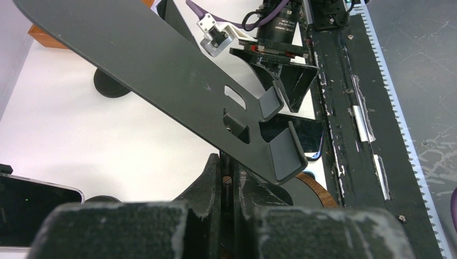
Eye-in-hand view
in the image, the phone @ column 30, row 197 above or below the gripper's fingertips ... Below
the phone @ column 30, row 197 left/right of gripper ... Left
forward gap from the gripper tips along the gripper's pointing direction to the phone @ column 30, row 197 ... 26 millimeters
